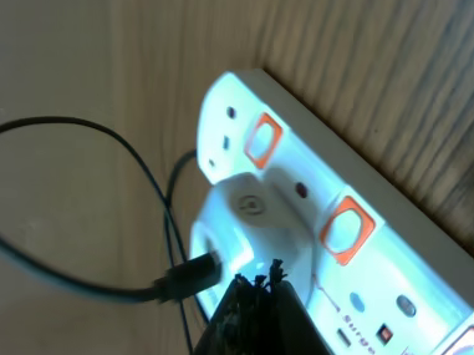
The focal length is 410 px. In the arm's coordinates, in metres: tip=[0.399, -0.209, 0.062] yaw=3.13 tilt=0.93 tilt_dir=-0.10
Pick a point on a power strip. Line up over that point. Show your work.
Power strip: at (416, 315)
Spot straight below the gripper: (433, 215)
Gap right in the image ≈ 0.009 m, after correcting for the viewing angle (in raw pixels, the point is left of the landing spot)
Gap up in the image ≈ -0.025 m
Image right, in the arm's axes = (cos(yaw), sin(yaw)) = (cos(3.13), sin(3.13)) = (-1.000, 0.012)
Image up, in the arm's axes = (-sin(yaw), cos(yaw)) = (-0.012, -1.000)
Move = gap right * image right + gap up * image up = 0.009 * (-1.000, 0.012) + (-0.025) * (-0.012, -1.000) = (-0.009, 0.025) m
Target = tip + move = (0.399, -0.209) + (-0.009, 0.025) = (0.390, -0.184) m
Length of the move = sqrt((-0.009)^2 + 0.025^2) = 0.027 m
Lined up to begin with (within 0.02 m)? 0.027 >= 0.02, so no
